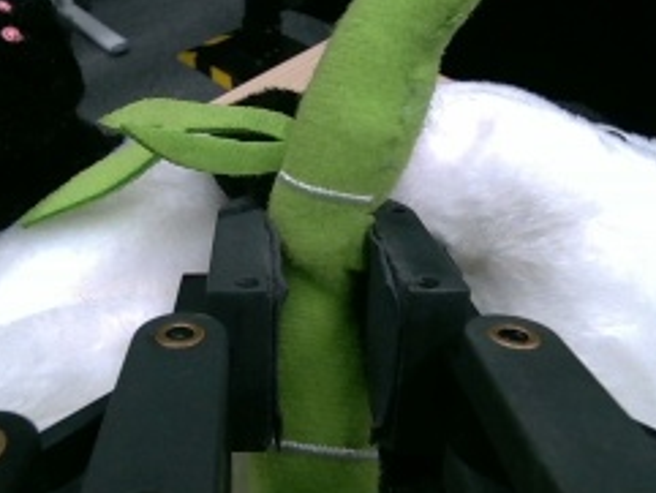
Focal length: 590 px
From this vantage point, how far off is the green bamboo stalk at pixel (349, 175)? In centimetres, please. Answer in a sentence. From the lens, the green bamboo stalk at pixel (349, 175) is about 9.1 cm away.
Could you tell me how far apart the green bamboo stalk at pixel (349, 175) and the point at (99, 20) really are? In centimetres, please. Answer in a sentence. From the green bamboo stalk at pixel (349, 175) to the point at (99, 20) it is 224.6 cm.
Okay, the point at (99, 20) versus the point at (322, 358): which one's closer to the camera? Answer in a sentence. Of the two, the point at (99, 20) and the point at (322, 358), the one nearest the camera is the point at (322, 358).
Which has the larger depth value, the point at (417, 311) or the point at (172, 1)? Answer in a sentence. From the camera's viewpoint, the farther of the point at (417, 311) and the point at (172, 1) is the point at (172, 1).
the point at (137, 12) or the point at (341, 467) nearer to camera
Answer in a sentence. Between the point at (137, 12) and the point at (341, 467), the one more in the foreground is the point at (341, 467).
